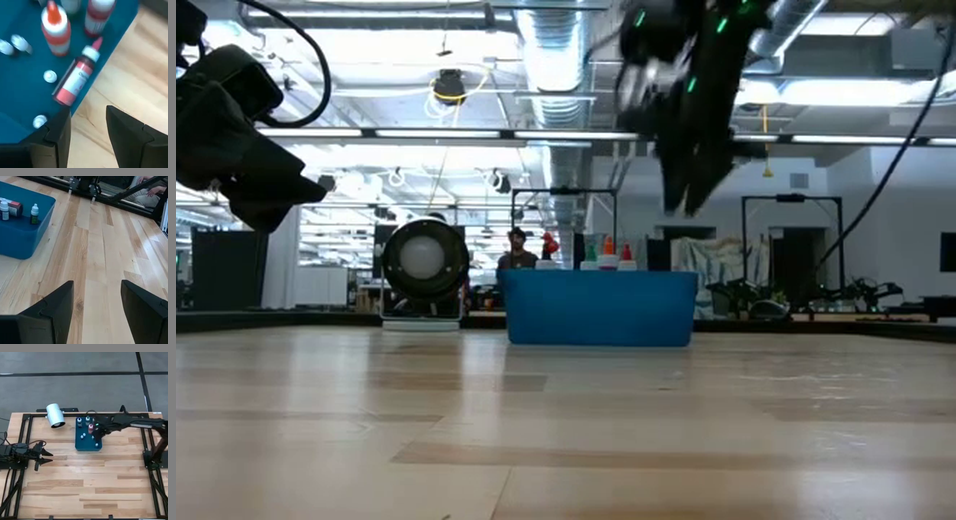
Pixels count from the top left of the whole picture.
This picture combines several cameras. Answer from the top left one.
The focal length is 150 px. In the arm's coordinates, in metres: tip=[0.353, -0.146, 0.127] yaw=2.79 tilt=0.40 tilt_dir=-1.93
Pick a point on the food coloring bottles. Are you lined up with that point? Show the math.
Food coloring bottles: at (74, 80)
Where the gripper would land: (81, 101)
Offset right in the image ≈ -0.009 m
Offset up in the image ≈ 0.029 m
Image right, in the arm's axes = (cos(yaw), sin(yaw)) = (cos(2.79), sin(2.79)) = (-0.939, 0.344)
Image up, in the arm's axes = (-sin(yaw), cos(yaw)) = (-0.344, -0.939)
Move = offset right × image right + offset up × image up = -0.009 × (-0.939, 0.344) + 0.029 × (-0.344, -0.939) = (-0.002, -0.030) m
Target = tip + move = (0.353, -0.146) + (-0.002, -0.030) = (0.351, -0.176) m
Distance to move = √((-0.002)² + (-0.030)²) = 0.030 m
Lined up (within 0.02 m)? 0.030 ≥ 0.02, so no
